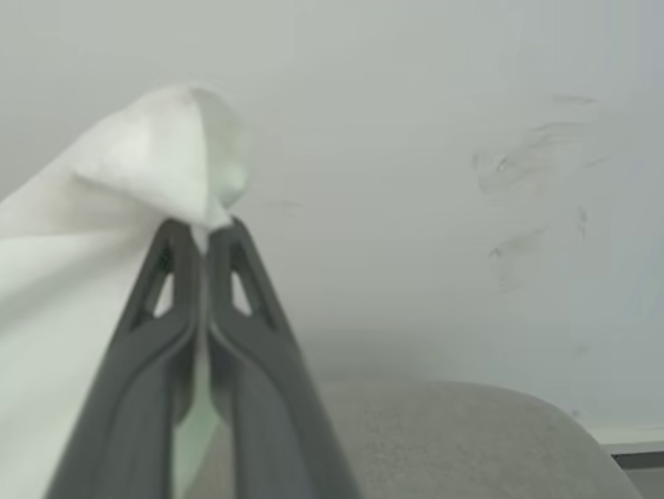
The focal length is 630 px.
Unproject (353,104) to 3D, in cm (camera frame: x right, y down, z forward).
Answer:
(1.5, -10.6, 46.6)

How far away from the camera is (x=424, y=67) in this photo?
460 mm

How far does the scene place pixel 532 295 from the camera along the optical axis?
2.057 feet

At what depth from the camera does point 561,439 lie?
47.8 centimetres

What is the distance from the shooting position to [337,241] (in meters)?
0.542

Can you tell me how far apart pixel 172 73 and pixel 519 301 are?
388 millimetres

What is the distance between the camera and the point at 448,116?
1.605ft

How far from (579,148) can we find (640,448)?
434mm

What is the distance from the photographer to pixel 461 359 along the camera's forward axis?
669mm

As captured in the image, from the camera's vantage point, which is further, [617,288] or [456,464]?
[617,288]

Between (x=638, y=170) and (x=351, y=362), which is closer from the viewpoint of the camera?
(x=638, y=170)

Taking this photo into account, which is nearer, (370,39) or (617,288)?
(370,39)

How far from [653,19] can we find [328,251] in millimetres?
288

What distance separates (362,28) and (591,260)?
31.6 centimetres

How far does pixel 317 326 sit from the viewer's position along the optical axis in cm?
60.1

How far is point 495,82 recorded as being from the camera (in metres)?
0.480

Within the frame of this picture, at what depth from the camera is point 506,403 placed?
1.635 ft

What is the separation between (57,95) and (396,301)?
13.73 inches

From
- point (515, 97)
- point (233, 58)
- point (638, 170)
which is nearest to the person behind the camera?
point (233, 58)

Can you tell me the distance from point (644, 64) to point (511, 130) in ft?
0.331

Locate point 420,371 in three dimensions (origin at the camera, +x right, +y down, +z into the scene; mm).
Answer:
(85, 120, 667)

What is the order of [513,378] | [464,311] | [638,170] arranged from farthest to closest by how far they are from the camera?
[513,378] > [464,311] > [638,170]

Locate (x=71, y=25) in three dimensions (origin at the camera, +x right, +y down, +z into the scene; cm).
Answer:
(-17.0, -14.8, 38.1)
